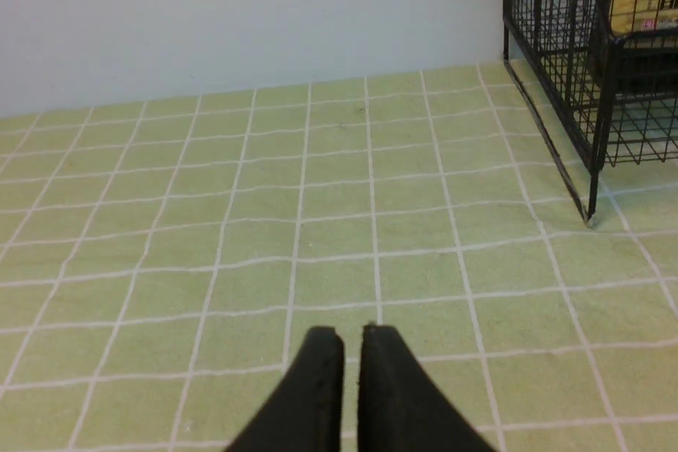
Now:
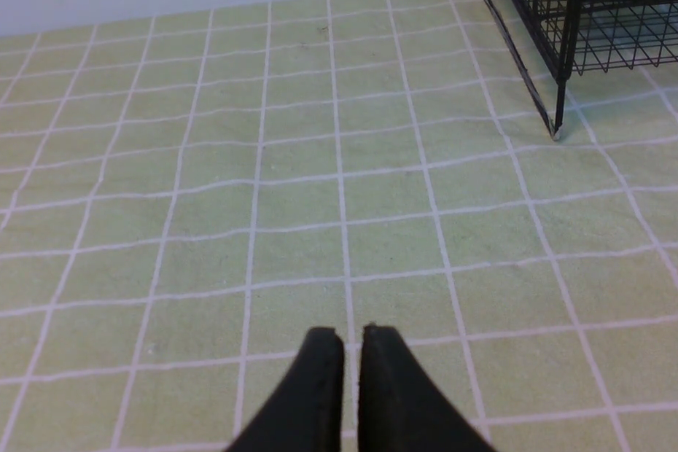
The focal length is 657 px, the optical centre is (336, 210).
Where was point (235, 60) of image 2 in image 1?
[276, 139]
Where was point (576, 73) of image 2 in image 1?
[608, 164]
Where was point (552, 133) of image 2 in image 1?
[586, 219]
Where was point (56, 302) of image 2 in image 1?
[99, 374]
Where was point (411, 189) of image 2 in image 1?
[445, 271]
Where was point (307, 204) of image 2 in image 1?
[343, 283]
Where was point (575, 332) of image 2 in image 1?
[611, 425]
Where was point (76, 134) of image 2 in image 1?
[124, 207]
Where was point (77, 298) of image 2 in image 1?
[119, 371]
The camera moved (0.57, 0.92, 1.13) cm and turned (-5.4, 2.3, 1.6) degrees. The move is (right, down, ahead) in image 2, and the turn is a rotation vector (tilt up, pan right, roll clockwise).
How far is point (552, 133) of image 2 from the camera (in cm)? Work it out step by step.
Same point in image 1: (586, 219)
Lens distortion: small
With the camera's turn undone = (586, 219) rotated by (5.4, -2.3, -1.6) degrees = (556, 151)
Disparity in y = 151 − 133 = 18 px
Pixels from centre = 151 − 210 = -59 px
Depth = (focal length × move down − pixels from centre × move ahead) / disparity = (657 × 0.92 − (-59) × 1.13) / 18 = (604.44 − (-66.67)) / 18 = 671.11 / 18 = 37.3 cm
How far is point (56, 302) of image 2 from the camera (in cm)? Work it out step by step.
Same point in image 1: (99, 374)
Lens distortion: small
With the camera's turn undone = (99, 374) rotated by (5.4, -2.3, -1.6) degrees = (77, 318)
Disparity in x = 77 − 56 = 21 px
Pixels from centre = 77 − 336 = -259 px
Depth = (focal length × move right − pixels from centre × move ahead) / disparity = (657 × 0.57 − (-259) × 1.13) / 21 = (374.49 − (-292.67)) / 21 = 667.16 / 21 = 31.8 cm
